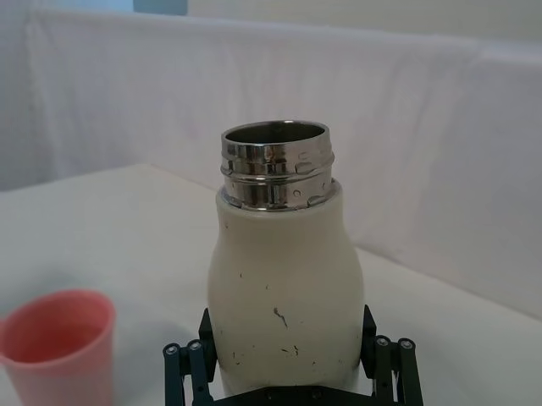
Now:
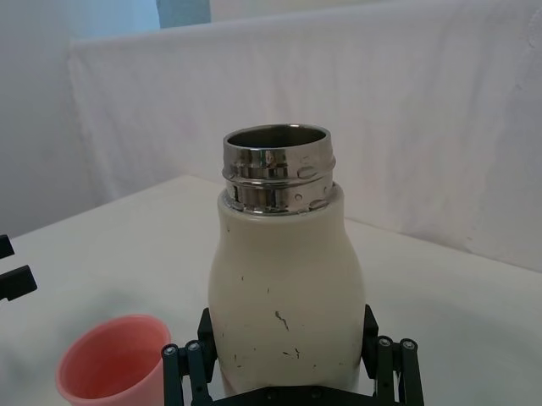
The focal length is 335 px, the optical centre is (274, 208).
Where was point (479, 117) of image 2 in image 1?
[418, 145]
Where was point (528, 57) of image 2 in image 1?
[460, 101]
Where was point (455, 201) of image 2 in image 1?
[391, 217]
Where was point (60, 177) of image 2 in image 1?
[3, 146]
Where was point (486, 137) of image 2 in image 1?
[422, 163]
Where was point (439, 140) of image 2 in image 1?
[383, 161]
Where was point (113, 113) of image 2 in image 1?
[72, 89]
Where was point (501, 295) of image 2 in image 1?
[419, 302]
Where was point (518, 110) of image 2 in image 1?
[449, 143]
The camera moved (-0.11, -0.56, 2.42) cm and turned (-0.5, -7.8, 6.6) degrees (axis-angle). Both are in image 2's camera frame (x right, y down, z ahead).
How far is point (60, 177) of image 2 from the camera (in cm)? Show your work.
Same point in image 1: (3, 146)
Lens distortion: small
Without the rotation = (3, 146) rotated by (0.5, 7.8, -6.6) degrees = (66, 175)
Parallax in x = 66 − 60 = 6 px, too small to triangulate
Depth ≈ 89.0 cm
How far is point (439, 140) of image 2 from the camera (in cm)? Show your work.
Same point in image 1: (383, 161)
Lens distortion: small
Without the rotation = (383, 161) rotated by (0.5, 7.8, -6.6) degrees = (429, 140)
Parallax in x = 429 − 439 = -10 px
Pixels from centre = 429 − 274 = 155 px
Depth = (focal length × move right − pixels from centre × move ahead) / parallax = (335 × (-0.11) − 155 × 2.42) / (-10) = (-36.85 − 375.1) / (-10) = -411.95 / (-10) = 41.2 cm
